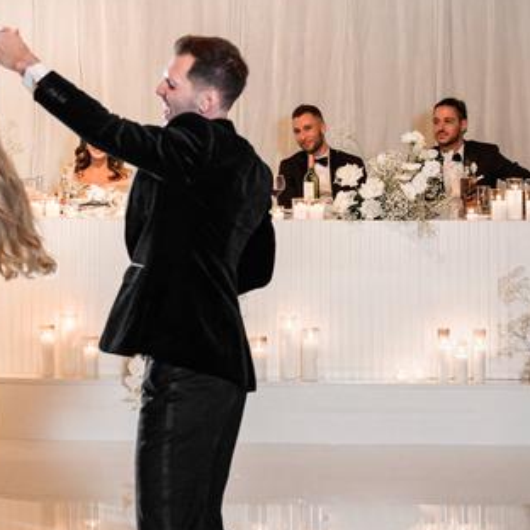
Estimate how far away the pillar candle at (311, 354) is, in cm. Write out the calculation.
Opposite edges: (310, 327), (309, 381)
Actual span ≈ 23.9 cm
Apparent span = sqrt((310 - 309)^2 + (381 - 327)^2) = 54 px
Focal length ≈ 1550 px
Distance = focal length * actual span / apparent span = 1550 * 23.9 / 54 = 686.0 cm
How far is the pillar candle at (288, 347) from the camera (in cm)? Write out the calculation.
Opposite edges: (288, 313), (291, 380)
Actual span ≈ 29.6 cm
Apparent span = sqrt((291 - 288)^2 + (380 - 313)^2) = 67 px
Distance = focal length * actual span / apparent span = 1550 * 29.6 / 67 = 684.8 cm
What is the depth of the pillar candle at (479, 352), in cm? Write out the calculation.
Opposite edges: (480, 328), (479, 383)
Actual span ≈ 24.0 cm
Apparent span = sqrt((480 - 479)^2 + (383 - 328)^2) = 55 px
Distance = focal length * actual span / apparent span = 1550 * 24.0 / 55 = 676.4 cm
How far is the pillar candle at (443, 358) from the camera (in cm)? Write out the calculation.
Opposite edges: (443, 326), (444, 383)
Actual span ≈ 24.8 cm
Apparent span = sqrt((444 - 443)^2 + (383 - 326)^2) = 57 px
Distance = focal length * actual span / apparent span = 1550 * 24.8 / 57 = 674.4 cm
